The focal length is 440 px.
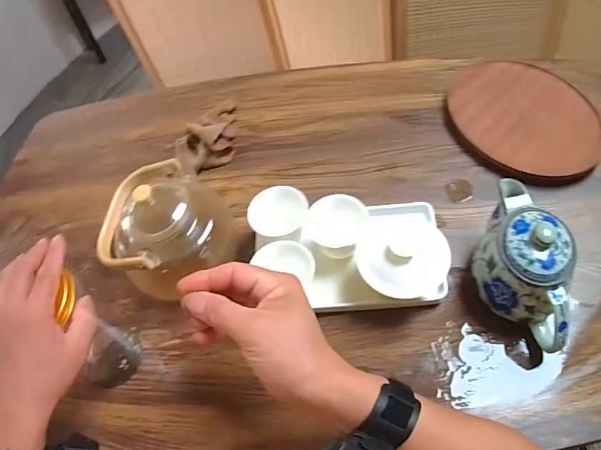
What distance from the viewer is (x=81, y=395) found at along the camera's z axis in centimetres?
44.5

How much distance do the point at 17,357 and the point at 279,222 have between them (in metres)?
0.295

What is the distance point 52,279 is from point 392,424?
299mm

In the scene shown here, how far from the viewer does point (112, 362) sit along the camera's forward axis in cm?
45.0

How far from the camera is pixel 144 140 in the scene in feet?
2.180

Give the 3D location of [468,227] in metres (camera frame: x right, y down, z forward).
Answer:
(0.197, 0.002, 0.491)

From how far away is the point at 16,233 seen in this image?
58.8 centimetres

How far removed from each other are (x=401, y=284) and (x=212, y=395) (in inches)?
8.87

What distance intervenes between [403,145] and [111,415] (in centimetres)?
50.2

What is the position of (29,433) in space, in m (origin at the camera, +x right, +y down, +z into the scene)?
(-0.211, 0.164, 0.269)

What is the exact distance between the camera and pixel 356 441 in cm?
28.5

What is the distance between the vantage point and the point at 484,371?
0.417m

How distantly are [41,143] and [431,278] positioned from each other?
2.271 ft

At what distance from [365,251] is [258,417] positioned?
199 millimetres

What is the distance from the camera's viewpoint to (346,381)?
296mm

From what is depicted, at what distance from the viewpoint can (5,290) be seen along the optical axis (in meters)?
0.319

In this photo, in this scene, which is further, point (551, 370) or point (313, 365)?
point (551, 370)

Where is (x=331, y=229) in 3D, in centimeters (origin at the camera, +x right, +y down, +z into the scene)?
(3.2, 0.5, 45.8)

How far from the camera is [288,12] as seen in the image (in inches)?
49.98
